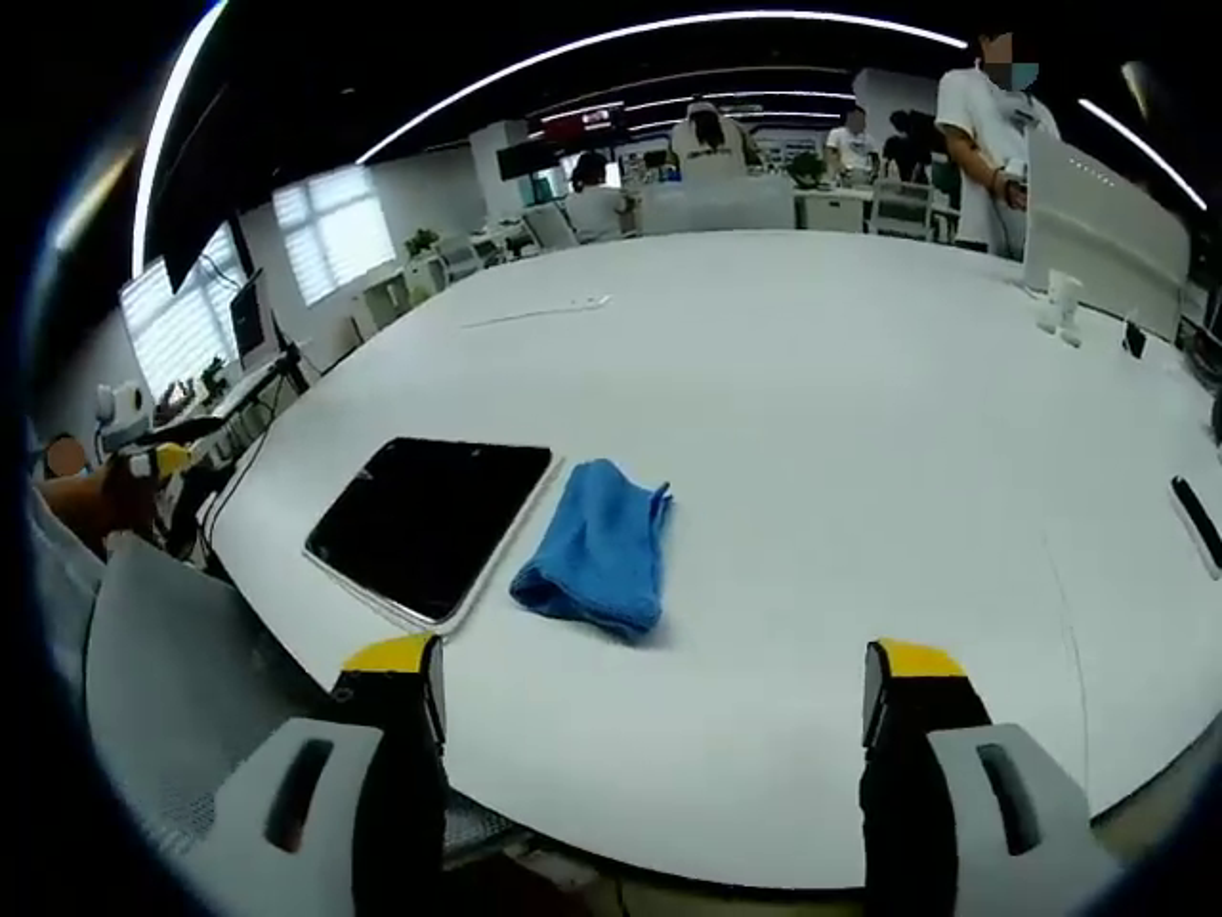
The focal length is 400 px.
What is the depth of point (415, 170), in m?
3.645
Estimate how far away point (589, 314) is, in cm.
57.0
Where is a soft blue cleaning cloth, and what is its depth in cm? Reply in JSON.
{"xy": [592, 572], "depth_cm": 19.5}
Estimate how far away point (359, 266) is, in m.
3.408
